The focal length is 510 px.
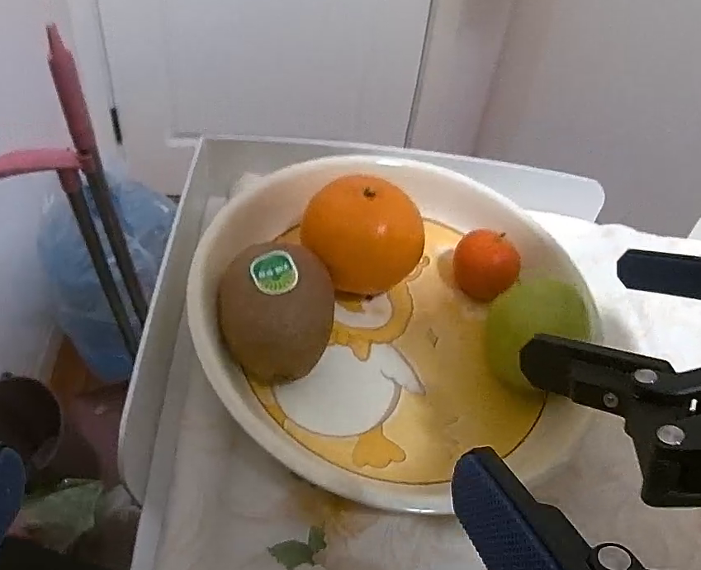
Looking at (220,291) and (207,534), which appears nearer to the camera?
(207,534)

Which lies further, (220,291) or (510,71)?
(510,71)

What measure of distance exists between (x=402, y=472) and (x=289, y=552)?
5.5 cm

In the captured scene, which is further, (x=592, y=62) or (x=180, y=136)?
(x=180, y=136)

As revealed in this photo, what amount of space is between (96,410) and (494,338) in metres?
0.935

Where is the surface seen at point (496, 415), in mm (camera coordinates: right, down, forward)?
(69, 58, 224)

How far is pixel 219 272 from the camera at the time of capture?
8.80 inches

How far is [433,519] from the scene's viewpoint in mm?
193

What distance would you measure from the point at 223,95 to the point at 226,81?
4.1 centimetres

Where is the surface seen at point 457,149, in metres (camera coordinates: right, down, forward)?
(0.296, -0.358, 1.314)

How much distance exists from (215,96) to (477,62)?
639 mm

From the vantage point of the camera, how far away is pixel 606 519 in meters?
0.202

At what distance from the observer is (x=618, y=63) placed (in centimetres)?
66.5

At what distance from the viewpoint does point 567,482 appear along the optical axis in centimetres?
21.3

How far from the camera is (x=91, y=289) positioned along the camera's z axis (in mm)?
763

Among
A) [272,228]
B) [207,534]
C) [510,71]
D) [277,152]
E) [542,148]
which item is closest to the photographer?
[207,534]

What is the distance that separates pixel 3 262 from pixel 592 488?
3.078 ft

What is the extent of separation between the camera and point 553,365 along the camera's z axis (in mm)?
155

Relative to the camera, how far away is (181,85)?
3.641ft

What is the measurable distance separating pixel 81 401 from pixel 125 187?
18.50 inches

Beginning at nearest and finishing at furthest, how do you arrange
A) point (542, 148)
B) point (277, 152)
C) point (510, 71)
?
point (277, 152), point (542, 148), point (510, 71)

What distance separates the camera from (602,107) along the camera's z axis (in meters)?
0.731

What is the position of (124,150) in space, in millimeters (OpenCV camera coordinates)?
(-591, -369, 1236)
